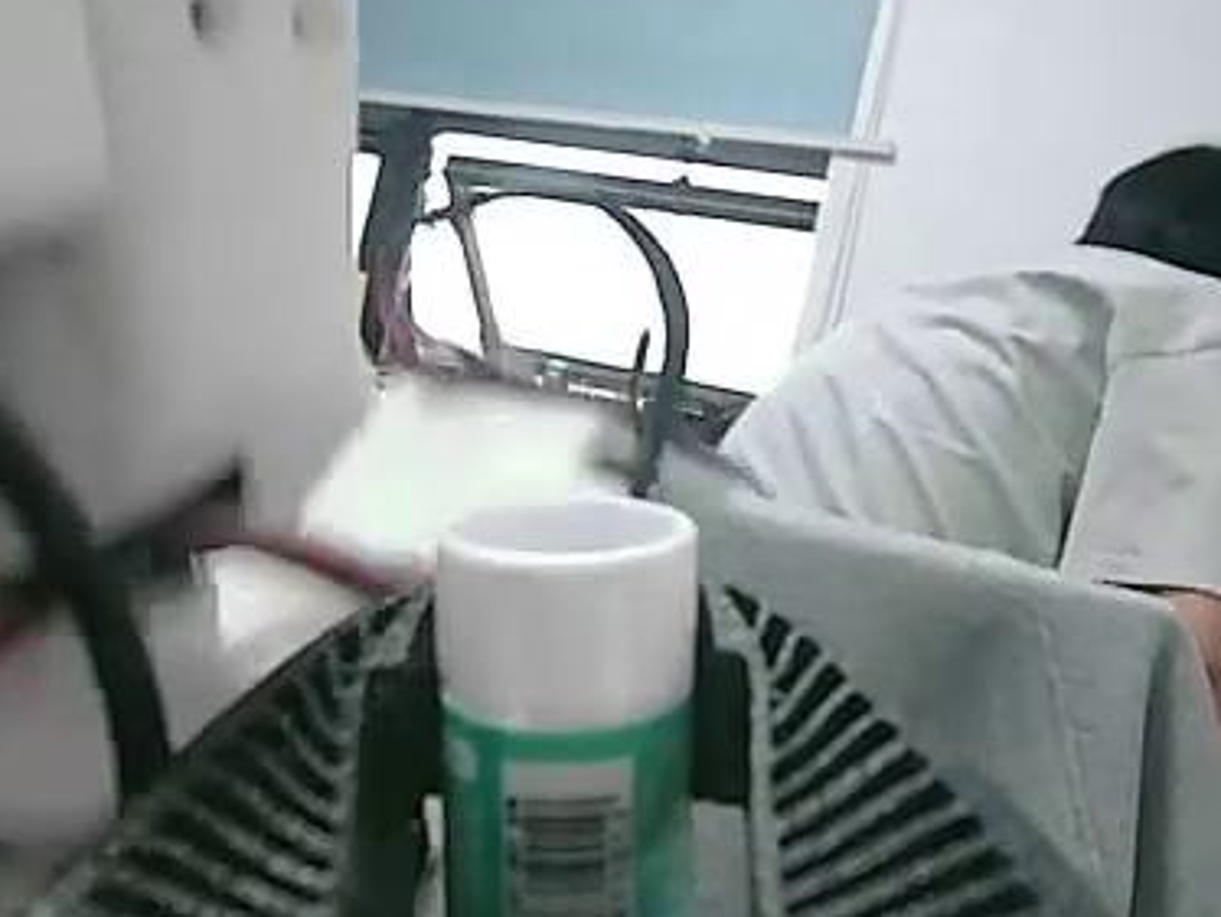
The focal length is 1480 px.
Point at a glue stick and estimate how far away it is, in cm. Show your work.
Position in the image: (569, 866)
Edges: (445, 822), (687, 822)
Span in the image = 687 − 445 = 242 px
Real span ≈ 2.0 cm
Depth = focal length × real span / span in the image = 1480 × 2.0 / 242 = 12.2 cm
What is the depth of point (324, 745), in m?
0.10
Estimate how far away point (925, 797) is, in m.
0.10
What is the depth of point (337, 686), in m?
0.11
